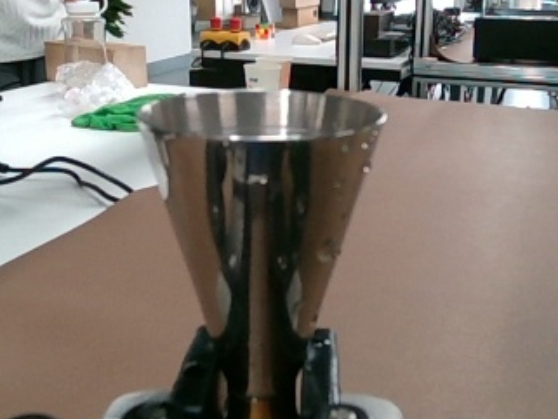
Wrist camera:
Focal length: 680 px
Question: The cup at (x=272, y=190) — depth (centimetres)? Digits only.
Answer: 10.8

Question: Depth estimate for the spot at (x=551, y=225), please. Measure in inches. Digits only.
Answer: 27.1

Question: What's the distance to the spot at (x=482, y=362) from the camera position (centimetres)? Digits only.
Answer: 45.9

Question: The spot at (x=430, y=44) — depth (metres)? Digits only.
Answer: 1.982

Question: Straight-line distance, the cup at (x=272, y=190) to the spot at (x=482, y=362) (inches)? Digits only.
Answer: 15.4

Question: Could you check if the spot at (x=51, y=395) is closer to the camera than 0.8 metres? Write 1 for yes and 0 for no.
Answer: 1

